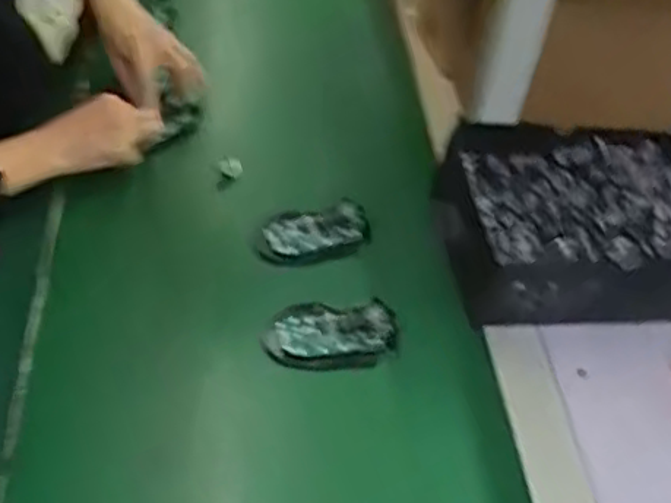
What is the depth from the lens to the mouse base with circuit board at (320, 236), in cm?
81.4
